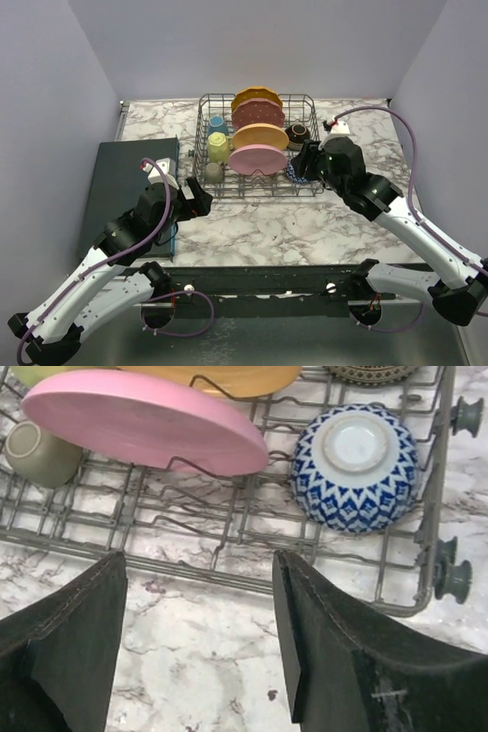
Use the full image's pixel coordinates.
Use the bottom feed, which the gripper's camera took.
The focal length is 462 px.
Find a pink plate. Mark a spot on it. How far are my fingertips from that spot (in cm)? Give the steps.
Where the fingertips would meet: pixel (201, 563), depth ≈ 14.9 cm
Pink plate: pixel (146, 421), depth ≈ 38.3 cm
Forward = object depth − fingertip depth = 38.3 − 14.9 = 23.4 cm
Right of the fingertips ≈ -5.4 cm
Down from the fingertips ≈ -8.7 cm
Distance = √(forward² + right² + down²) = √(23.4² + (-5.4)² + (-8.7)²) = 25.5 cm
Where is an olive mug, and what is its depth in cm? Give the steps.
Location: (42, 450)
Edges: (7, 439), (73, 474)
Size in pixels = √((73 − 7)² + (474 − 439)²) = 75 px
Actual size ≈ 7.2 cm
Distance = focal length × actual size / size in pixels = 462 × 7.2 / 75 = 44.4 cm
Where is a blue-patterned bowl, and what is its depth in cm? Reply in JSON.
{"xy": [356, 469], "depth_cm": 35.6}
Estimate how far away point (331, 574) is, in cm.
40.5
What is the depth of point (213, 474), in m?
0.447
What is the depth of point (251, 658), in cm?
40.3
